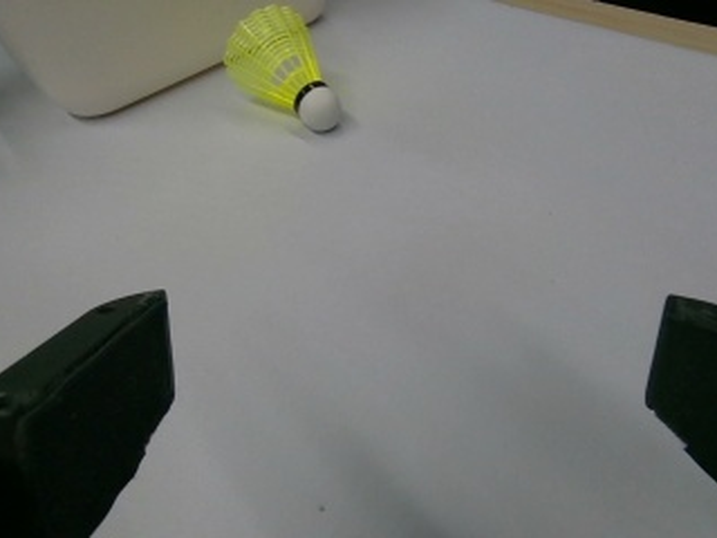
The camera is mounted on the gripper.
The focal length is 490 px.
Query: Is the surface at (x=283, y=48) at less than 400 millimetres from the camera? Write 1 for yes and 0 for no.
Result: 1
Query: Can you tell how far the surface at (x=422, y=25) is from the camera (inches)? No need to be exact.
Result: 16 inches or so.
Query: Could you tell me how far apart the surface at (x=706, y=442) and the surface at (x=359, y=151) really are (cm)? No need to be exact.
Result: It's about 25 centimetres.
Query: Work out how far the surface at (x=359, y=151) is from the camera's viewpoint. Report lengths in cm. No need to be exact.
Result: I'd estimate 29 centimetres.
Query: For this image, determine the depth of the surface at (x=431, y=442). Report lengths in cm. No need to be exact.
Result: Close to 17 centimetres.
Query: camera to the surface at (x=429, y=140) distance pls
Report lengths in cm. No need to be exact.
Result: The surface at (x=429, y=140) sits about 29 centimetres away.
